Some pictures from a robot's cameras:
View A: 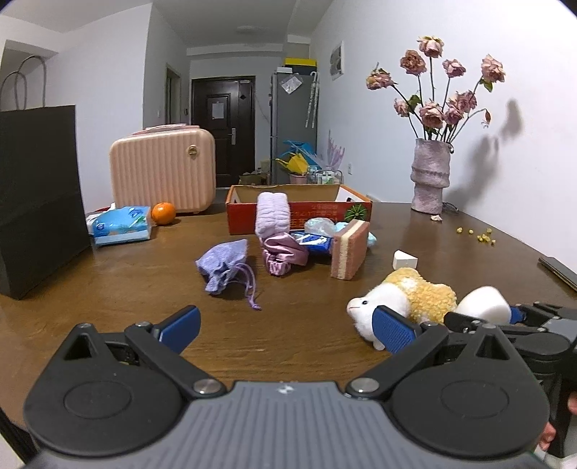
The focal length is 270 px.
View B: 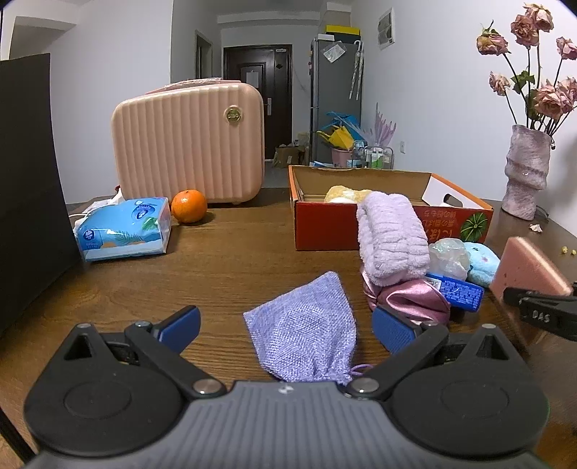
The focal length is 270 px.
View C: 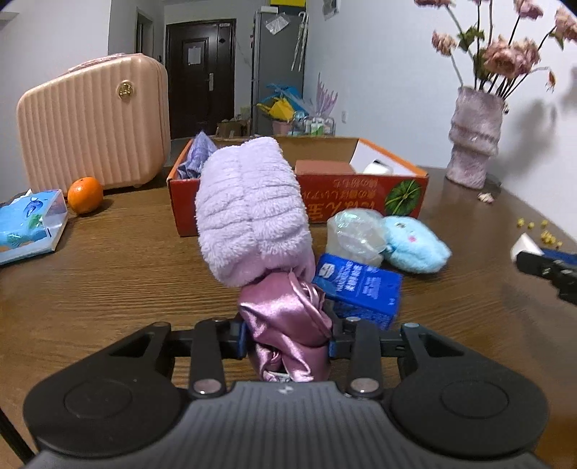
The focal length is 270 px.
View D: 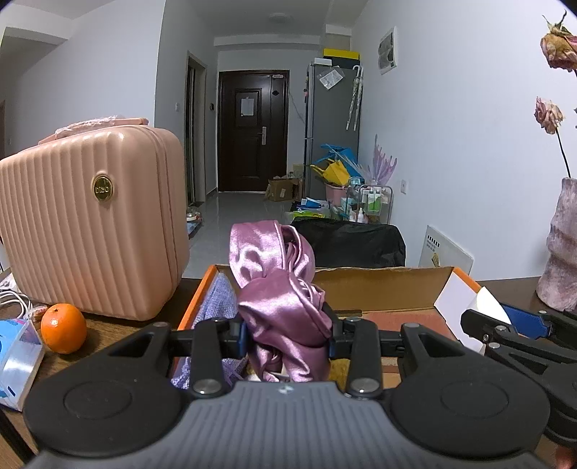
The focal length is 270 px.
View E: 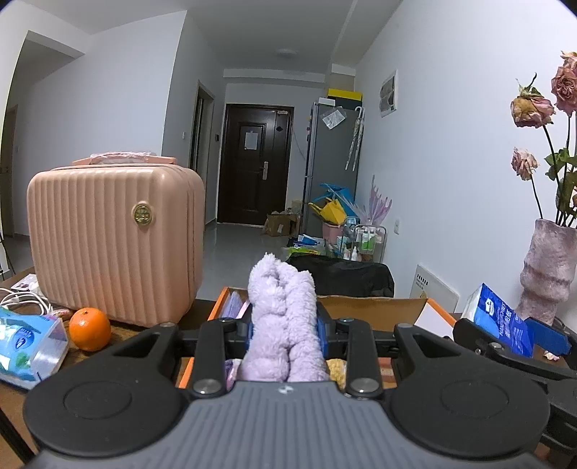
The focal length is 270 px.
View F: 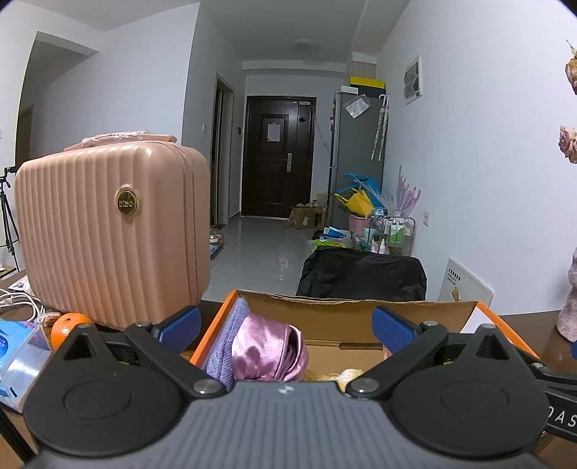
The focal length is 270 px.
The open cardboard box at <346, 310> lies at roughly 1 foot from the camera.
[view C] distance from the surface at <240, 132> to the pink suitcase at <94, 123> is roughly 13 feet
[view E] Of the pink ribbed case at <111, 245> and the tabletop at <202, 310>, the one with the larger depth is the tabletop.
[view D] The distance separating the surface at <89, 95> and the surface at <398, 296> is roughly 10 feet.
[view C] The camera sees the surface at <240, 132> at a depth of 13 feet.
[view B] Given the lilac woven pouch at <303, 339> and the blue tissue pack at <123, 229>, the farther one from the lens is the blue tissue pack.
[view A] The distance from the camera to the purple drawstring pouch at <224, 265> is 1 foot.
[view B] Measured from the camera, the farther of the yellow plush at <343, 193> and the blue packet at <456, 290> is the yellow plush.
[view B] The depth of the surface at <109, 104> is 7 feet.
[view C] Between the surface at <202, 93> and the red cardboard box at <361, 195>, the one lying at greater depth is the surface at <202, 93>.
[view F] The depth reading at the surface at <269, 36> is 9 feet.
